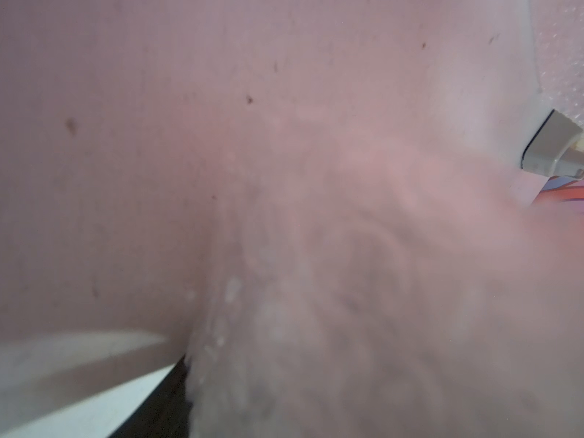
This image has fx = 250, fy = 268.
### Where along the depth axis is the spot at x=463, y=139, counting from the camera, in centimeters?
Around 14.3 centimeters

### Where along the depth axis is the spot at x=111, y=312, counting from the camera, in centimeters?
Around 6.5 centimeters

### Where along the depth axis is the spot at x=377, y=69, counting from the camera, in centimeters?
Around 7.6 centimeters

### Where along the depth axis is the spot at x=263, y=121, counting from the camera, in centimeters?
Around 6.2 centimeters

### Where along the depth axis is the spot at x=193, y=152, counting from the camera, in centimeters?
Around 5.6 centimeters

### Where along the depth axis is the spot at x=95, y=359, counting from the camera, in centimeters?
Around 6.9 centimeters

